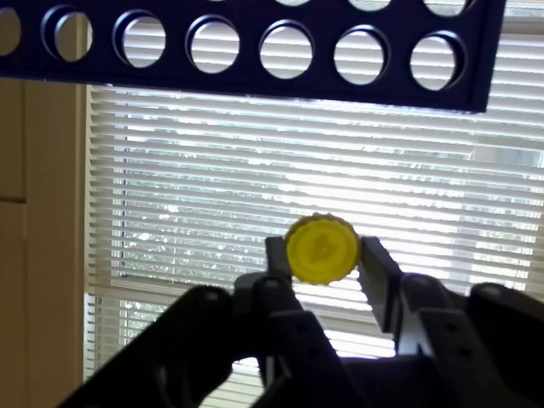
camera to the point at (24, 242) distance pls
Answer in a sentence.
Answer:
The distance between the lens and the point at (24, 242) is 83.8 cm.
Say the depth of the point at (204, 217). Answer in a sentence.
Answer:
The z-distance from the camera to the point at (204, 217) is 80.4 cm.
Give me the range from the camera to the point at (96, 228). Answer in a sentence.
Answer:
In this image, the depth of the point at (96, 228) is roughly 83.1 cm.
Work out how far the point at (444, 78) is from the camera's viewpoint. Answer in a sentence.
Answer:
In camera coordinates, the point at (444, 78) has a depth of 70.3 cm.
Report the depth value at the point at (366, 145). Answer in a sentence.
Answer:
From where the picture was taken, the point at (366, 145) is about 74.5 cm away.
